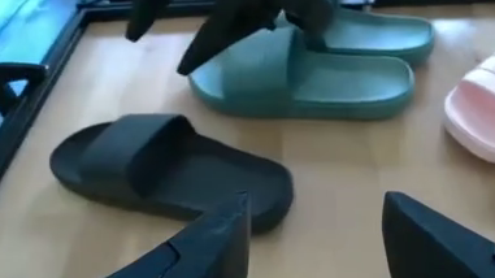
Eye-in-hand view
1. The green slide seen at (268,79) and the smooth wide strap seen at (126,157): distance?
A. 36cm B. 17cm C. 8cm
B.
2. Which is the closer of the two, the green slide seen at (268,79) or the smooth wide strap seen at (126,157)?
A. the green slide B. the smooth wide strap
B.
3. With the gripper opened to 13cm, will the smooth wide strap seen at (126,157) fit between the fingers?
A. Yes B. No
A.
